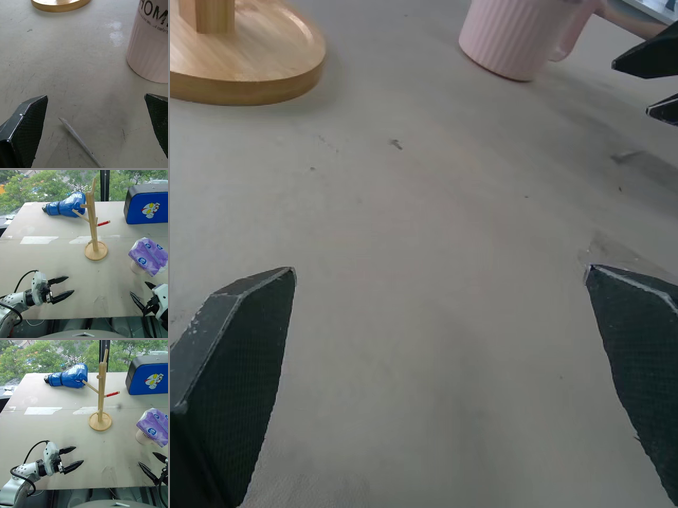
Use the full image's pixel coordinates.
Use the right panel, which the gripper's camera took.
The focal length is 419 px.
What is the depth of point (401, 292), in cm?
15.2
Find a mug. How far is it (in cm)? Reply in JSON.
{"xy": [520, 36], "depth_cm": 29.9}
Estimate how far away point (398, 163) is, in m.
0.205
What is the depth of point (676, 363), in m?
0.069
